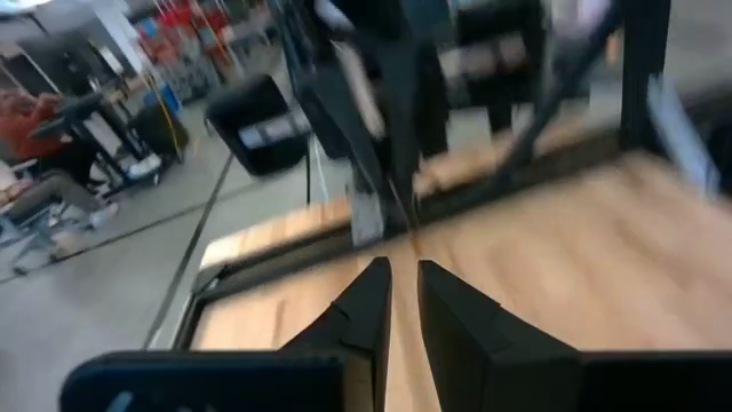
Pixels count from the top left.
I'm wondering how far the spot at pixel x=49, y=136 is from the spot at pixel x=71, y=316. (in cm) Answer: roughly 173.3 cm
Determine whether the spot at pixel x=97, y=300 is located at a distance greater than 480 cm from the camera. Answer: no
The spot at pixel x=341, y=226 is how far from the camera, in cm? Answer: roughly 62.5 cm
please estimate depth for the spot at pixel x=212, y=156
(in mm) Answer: roughly 3686 mm
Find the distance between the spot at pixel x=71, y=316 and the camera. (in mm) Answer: roughly 2337 mm
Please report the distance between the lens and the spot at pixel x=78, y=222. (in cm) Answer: roughly 321.1 cm
